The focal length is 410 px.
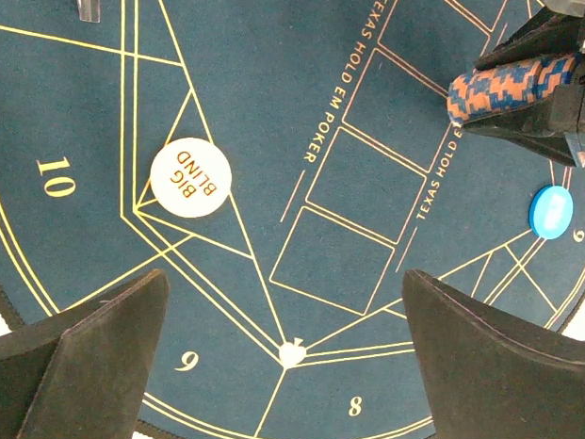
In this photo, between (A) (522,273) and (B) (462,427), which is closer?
(B) (462,427)

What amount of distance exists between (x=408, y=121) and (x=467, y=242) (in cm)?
12.1

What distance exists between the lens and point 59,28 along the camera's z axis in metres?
0.226

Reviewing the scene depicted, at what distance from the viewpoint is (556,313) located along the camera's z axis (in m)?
0.405

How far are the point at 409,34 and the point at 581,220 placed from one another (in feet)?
0.861

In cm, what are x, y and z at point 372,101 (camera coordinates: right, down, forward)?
(5.9, -8.7, 29.9)

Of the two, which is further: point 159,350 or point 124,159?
point 159,350

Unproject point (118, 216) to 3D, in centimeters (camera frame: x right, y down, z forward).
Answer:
(-10.8, -0.2, 25.1)

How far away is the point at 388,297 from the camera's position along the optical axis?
331 mm

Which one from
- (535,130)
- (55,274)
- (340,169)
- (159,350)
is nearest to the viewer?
(535,130)

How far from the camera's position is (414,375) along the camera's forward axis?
0.353 m

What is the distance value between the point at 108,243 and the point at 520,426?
23.8 cm

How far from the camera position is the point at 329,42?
281 mm

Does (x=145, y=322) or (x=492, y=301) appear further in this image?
(x=492, y=301)

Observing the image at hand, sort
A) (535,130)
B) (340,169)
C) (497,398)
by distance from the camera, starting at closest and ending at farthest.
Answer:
(497,398) < (535,130) < (340,169)

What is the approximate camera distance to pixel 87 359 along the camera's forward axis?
90mm

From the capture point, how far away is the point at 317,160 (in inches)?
11.47

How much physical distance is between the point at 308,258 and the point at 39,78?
0.202 m

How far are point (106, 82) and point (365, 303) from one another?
0.239 meters

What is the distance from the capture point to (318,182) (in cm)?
29.4

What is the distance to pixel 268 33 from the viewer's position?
0.266 m

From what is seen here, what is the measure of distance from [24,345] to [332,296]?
25.2cm

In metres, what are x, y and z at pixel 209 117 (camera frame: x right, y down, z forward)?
(-0.053, -0.066, 0.261)
